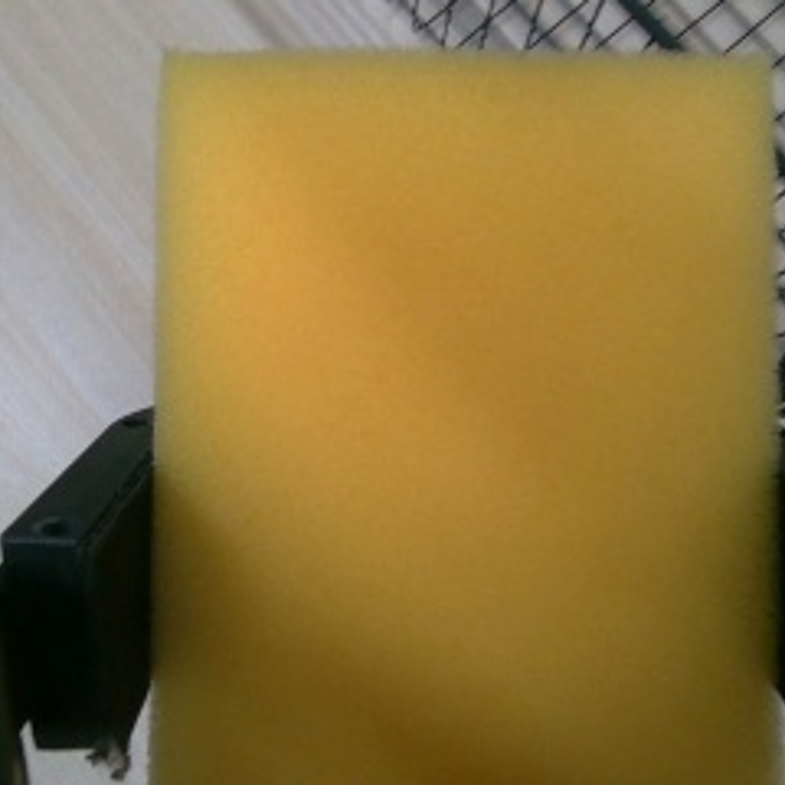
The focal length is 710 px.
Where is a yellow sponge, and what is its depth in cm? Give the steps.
Location: (466, 384)
Endpoints: (158, 418), (773, 418)
Size in pixels = 773 − 158 = 615 px
Actual size ≈ 6.7 cm
Depth = focal length × actual size / size in pixels = 710 × 6.7 / 615 = 7.7 cm
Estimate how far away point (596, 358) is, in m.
0.07
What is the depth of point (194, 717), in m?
0.08
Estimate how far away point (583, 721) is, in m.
0.07
